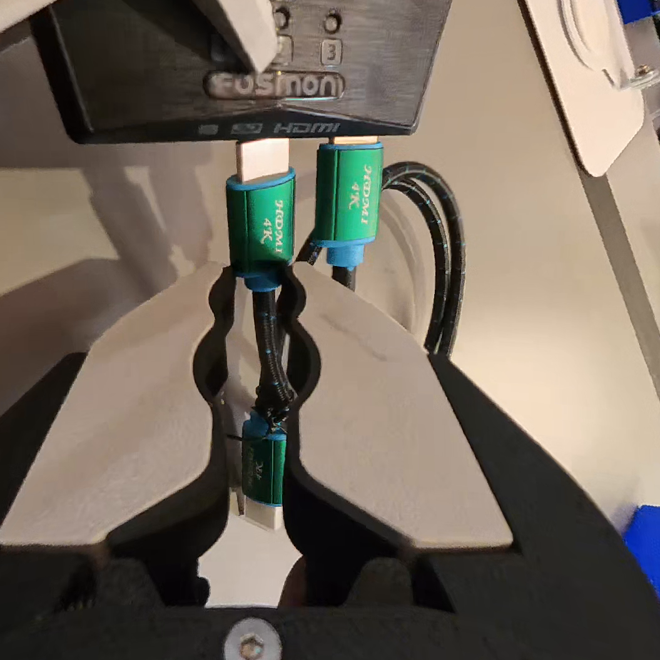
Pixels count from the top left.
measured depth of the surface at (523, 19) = 36.8 centimeters
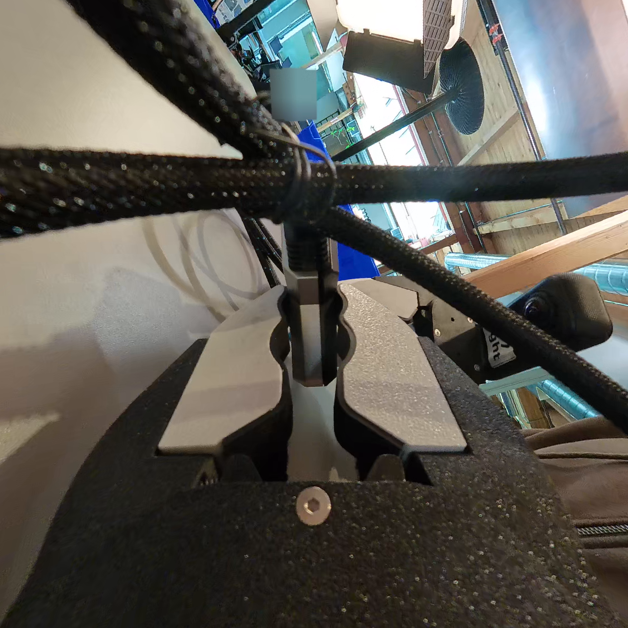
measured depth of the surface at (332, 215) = 6.9 centimeters
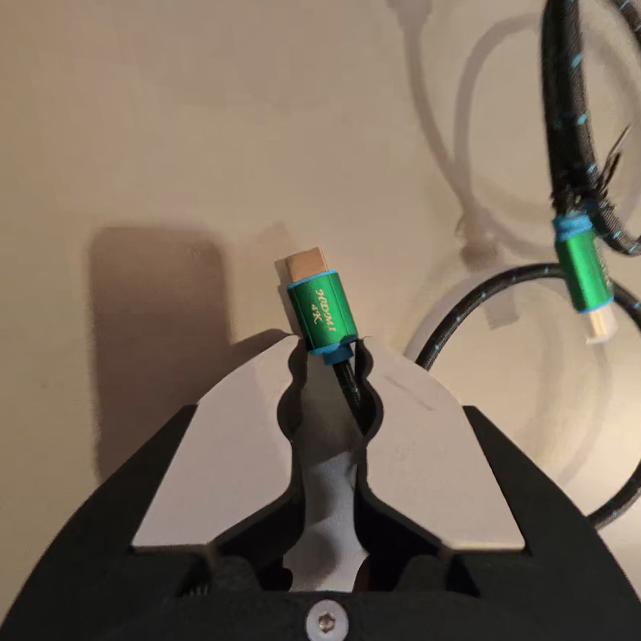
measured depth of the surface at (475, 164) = 17.4 centimeters
